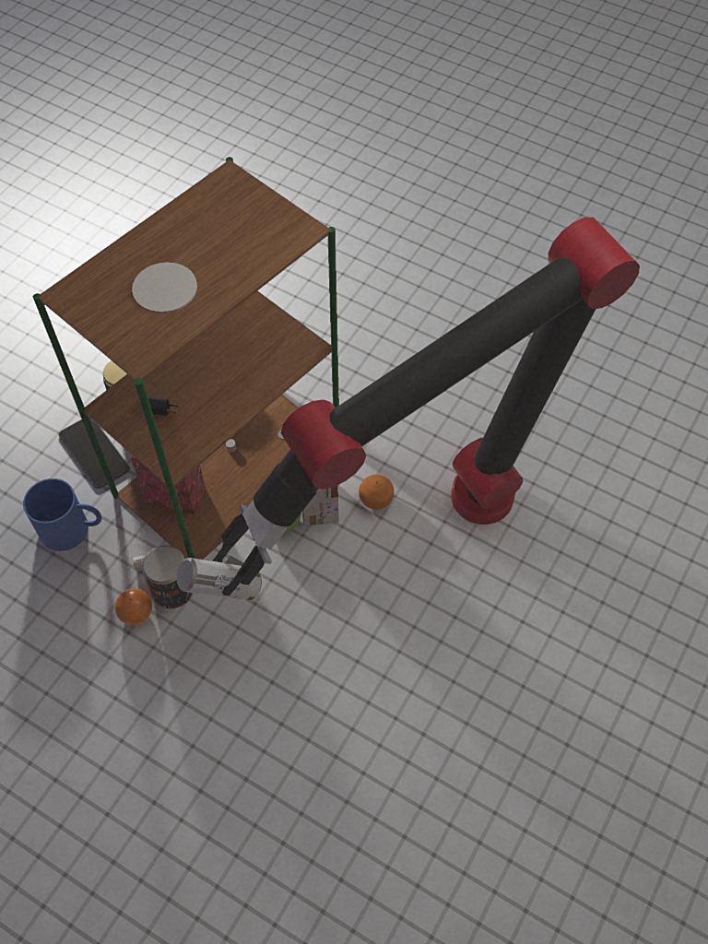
estimated depth of the charger at (161, 406): 6 feet.
the phone at (87, 455) range from camera: 7 feet.
the can at (164, 576) depth: 6 feet.
point (226, 477) z distance from camera: 6 feet.
less depth (point (169, 856) vs point (217, 486)): Point (169, 856).
